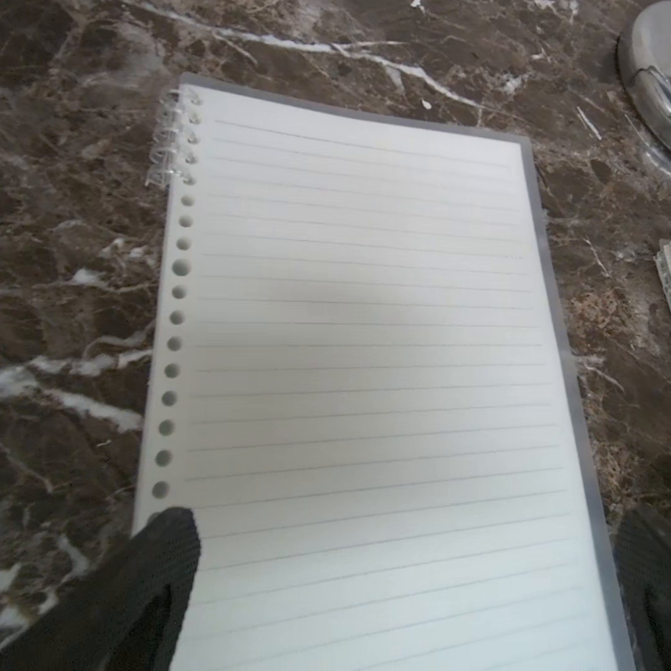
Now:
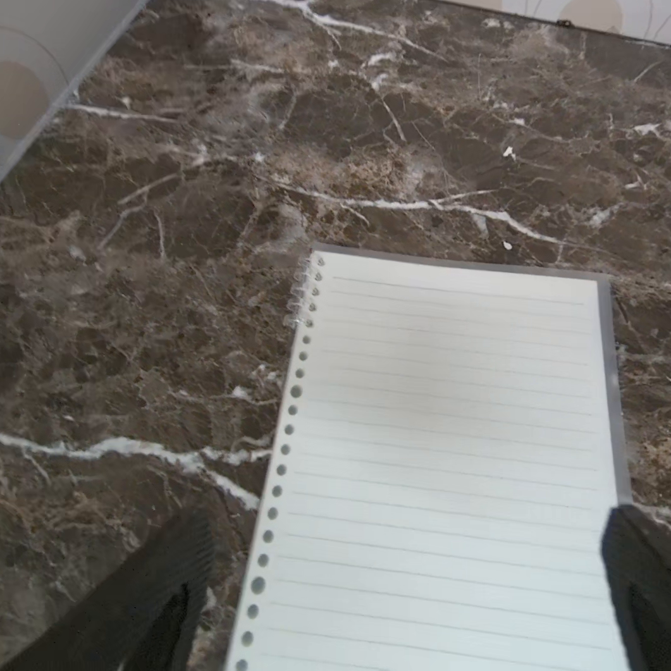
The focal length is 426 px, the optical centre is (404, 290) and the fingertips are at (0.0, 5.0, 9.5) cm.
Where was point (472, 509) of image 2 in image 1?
[425, 381]
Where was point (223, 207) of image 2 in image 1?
[15, 13]
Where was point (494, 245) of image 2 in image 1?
[412, 102]
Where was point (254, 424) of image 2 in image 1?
[117, 319]
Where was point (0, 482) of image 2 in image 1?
out of view
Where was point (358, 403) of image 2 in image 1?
[273, 278]
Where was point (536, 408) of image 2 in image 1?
[476, 270]
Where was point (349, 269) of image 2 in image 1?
[240, 112]
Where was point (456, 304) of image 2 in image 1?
[383, 163]
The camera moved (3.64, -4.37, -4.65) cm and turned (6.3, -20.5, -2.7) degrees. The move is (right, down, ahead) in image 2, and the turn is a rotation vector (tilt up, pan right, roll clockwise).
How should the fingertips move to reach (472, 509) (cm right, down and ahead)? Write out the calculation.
Same point in image 1: (425, 381)
Lens distortion: small
With the camera's turn undone = (425, 381) rotated by (-6.3, 20.5, 2.7) degrees = (585, 447)
Disparity in x = 585 − 472 = 113 px
Pixels from centre = 585 − 404 = 181 px
Depth = (focal length × move right − pixels from centre × move ahead) ÷ disparity = (426 × 3.64 − 181 × (-4.65)) ÷ 113 = (1550.64 − (-841.65)) ÷ 113 = 2392.29 ÷ 113 = 21.2 cm
Right of the camera ≈ 3.4 cm
Down from the camera ≈ 10.2 cm
From the fingertips = (right, down, depth) − fingertips = (3.4, 10.2, 21.2) − (0.0, 5.0, 9.5) = (3.4, 5.2, 11.7) cm
Between the fingers? no
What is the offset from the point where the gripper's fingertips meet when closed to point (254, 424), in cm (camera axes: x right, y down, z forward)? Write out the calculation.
Same point in image 1: (117, 319)
Lens distortion: small, but non-square pixels can throw off triangulation
Depth by eye ≈ 23.5 cm
Right of the camera ≈ -8.3 cm
Down from the camera ≈ 6.9 cm
From the fingertips = (right, down, depth) − fingertips = (-8.3, 6.9, 23.5) − (0.0, 5.0, 9.5) = (-8.3, 1.9, 14.0) cm
Between the fingers? no
